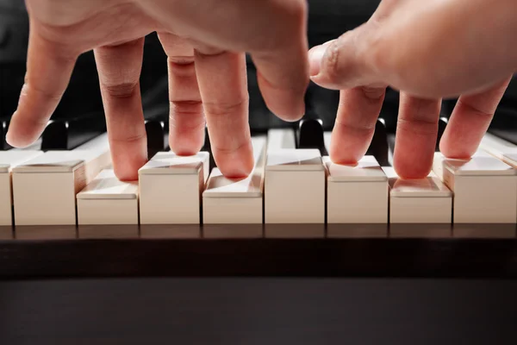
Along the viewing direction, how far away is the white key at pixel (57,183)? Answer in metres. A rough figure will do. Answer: About 0.34 metres.
